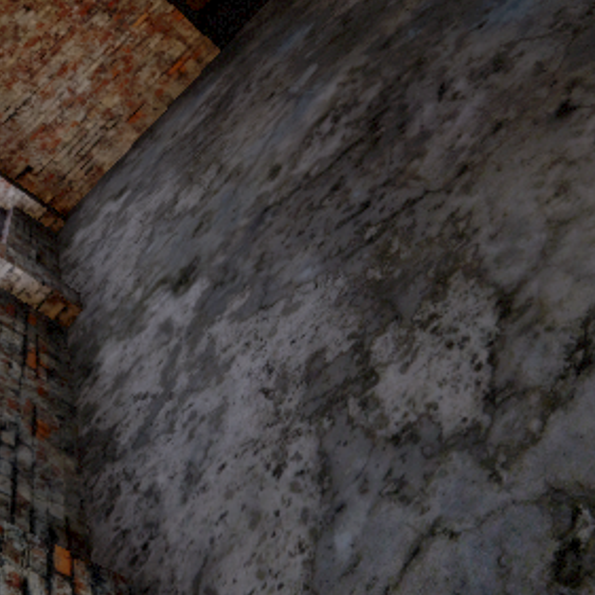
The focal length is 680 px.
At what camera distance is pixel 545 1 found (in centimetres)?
353

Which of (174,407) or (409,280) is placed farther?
(174,407)

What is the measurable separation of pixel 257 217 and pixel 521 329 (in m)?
2.92

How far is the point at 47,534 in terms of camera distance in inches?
142

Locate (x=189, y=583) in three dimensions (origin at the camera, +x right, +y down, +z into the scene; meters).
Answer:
(-0.36, 1.03, 2.94)

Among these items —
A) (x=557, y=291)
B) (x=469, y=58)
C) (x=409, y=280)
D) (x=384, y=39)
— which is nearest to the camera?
(x=557, y=291)

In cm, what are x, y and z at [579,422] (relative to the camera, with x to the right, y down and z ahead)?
(80, 35, 189)

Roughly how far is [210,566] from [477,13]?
3468 mm

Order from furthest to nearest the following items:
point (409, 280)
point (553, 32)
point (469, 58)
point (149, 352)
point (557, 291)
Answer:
1. point (149, 352)
2. point (469, 58)
3. point (553, 32)
4. point (409, 280)
5. point (557, 291)

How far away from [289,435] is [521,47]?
7.58ft

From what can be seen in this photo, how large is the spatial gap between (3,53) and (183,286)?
7273 millimetres

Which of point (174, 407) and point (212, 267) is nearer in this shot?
point (174, 407)

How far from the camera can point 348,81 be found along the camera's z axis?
17.4 feet

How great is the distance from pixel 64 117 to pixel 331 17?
5.45m

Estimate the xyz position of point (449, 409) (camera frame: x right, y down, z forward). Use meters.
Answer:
(0.53, 0.36, 2.33)

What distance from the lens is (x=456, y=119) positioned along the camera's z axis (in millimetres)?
3505

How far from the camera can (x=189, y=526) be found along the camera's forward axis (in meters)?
3.19

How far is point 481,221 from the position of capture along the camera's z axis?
9.15ft

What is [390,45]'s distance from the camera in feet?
16.7

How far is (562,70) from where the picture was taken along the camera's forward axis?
2.97 metres

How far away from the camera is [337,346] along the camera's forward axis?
3102mm

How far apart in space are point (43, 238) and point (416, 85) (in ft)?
22.9

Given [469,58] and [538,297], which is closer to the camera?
[538,297]
